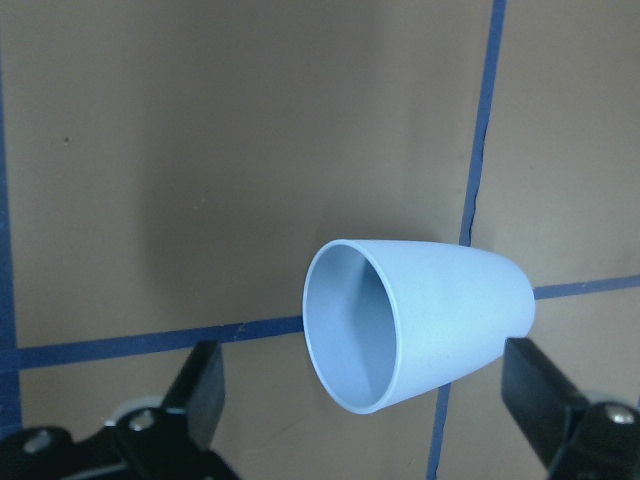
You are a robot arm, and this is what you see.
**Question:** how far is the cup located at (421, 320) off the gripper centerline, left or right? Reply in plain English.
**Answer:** From here, 2.5cm to the right.

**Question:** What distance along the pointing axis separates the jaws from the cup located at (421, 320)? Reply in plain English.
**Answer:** Looks like 3.0cm.

